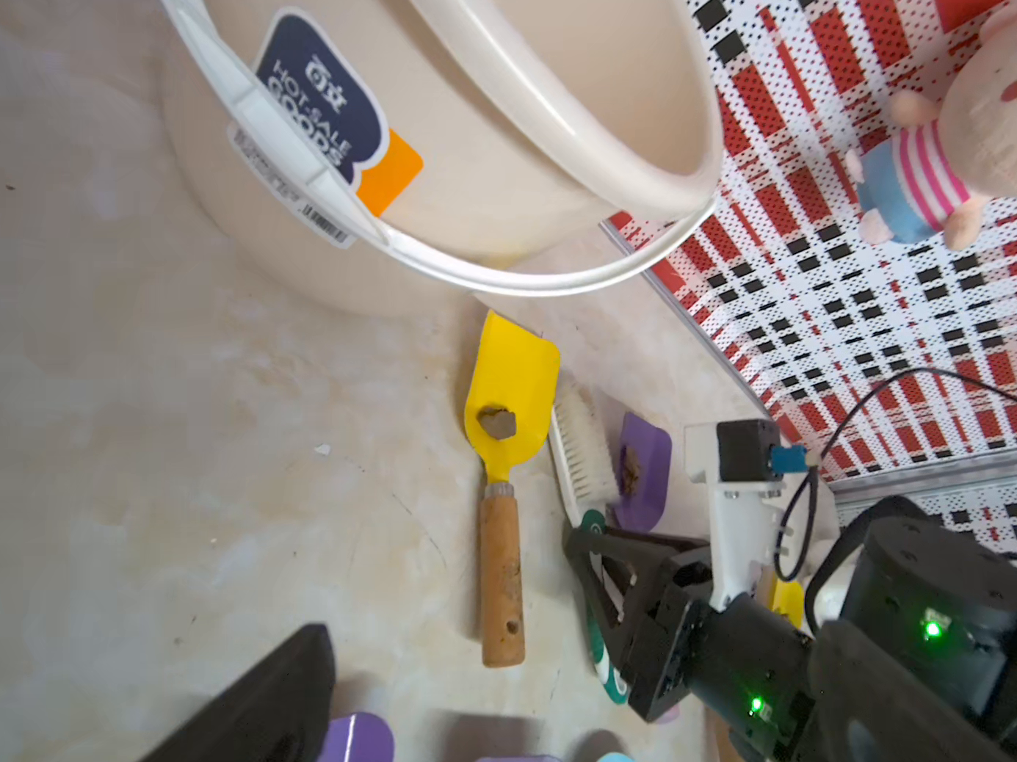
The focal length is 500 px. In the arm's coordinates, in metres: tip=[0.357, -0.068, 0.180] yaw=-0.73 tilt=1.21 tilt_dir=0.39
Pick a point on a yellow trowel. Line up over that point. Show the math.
Yellow trowel: at (516, 362)
Spot straight below the gripper: (243, 663)
Error right in the image: about 0.111 m
Error up in the image: about 0.168 m
Image right, in the arm's axes = (cos(yaw), sin(yaw)) = (cos(-0.73), sin(-0.73)) = (0.745, -0.667)
Image up, in the arm's axes = (-sin(yaw), cos(yaw)) = (0.667, 0.745)
Move = error right * image right + error up * image up = 0.111 * (0.745, -0.667) + 0.168 * (0.667, 0.745) = (0.195, 0.051) m
New position = tip + move = (0.357, -0.068) + (0.195, 0.051) = (0.552, -0.017) m
Distance to move = sqrt(0.195^2 + 0.051^2) = 0.202 m
Lined up before moving (within 0.02 m)? 0.202 >= 0.02, so no
